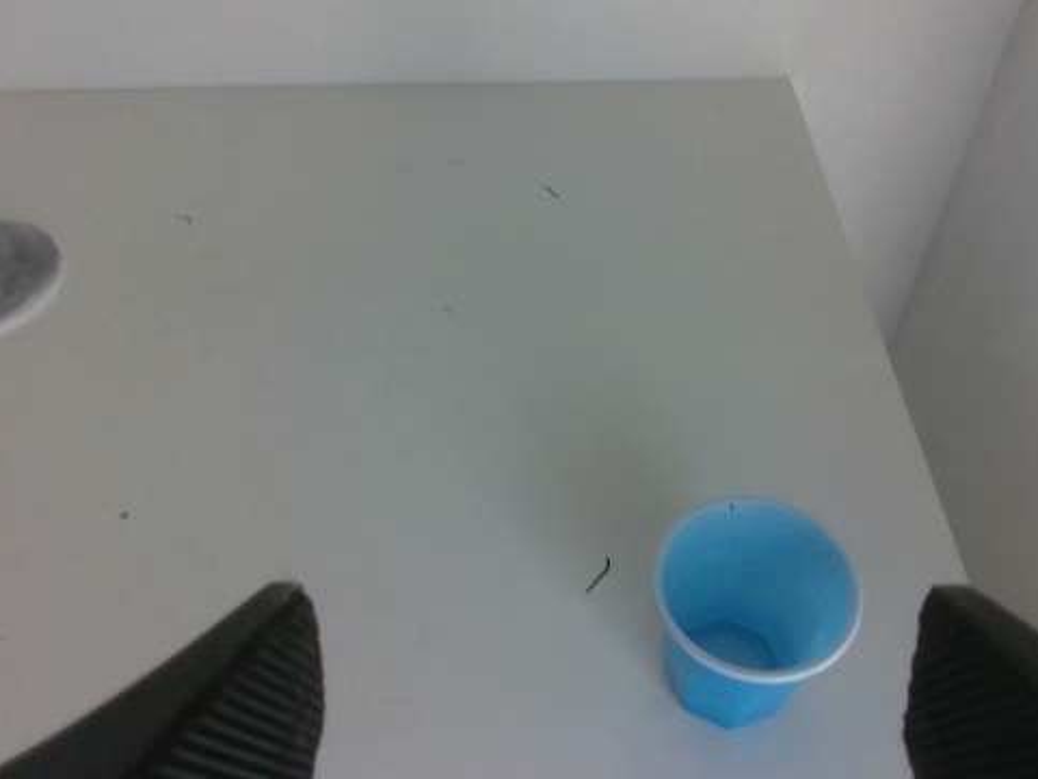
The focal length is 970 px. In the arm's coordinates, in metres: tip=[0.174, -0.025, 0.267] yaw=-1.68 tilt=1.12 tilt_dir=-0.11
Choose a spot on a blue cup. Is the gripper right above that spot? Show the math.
Blue cup: at (757, 596)
Spot straight below the gripper: below the picture
Gap right in the picture ~ 0.066 m
Gap up in the picture ~ 0.151 m
Picture right, in the arm's axes = (cos(yaw), sin(yaw)) = (cos(-1.68), sin(-1.68)) = (-0.109, -0.994)
Picture up, in the arm's axes = (-sin(yaw), cos(yaw)) = (0.994, -0.109)
Move = gap right * picture right + gap up * picture up = 0.066 * (-0.109, -0.994) + 0.151 * (0.994, -0.109) = (0.143, -0.082) m
Goal = tip + move = (0.174, -0.025) + (0.143, -0.082) = (0.317, -0.107) m
Distance to move = sqrt(0.143**2 + (-0.082)**2) = 0.165 m
Lined up (within 0.02 m)? 0.165 >= 0.02, so no
